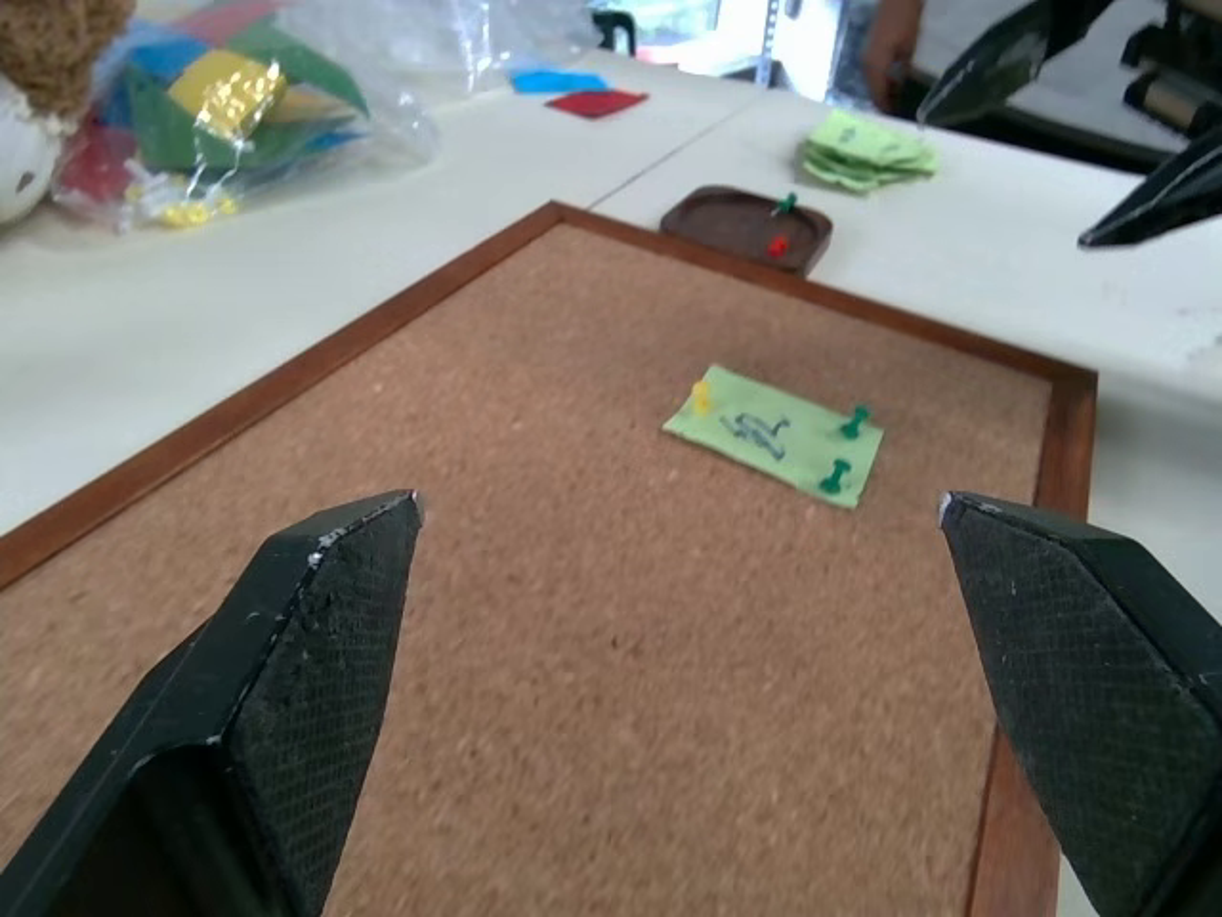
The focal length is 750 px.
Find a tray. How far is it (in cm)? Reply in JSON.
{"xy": [745, 228], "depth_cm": 42.5}
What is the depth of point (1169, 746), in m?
0.061
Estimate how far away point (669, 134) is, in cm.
55.7
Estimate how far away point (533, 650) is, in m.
0.211
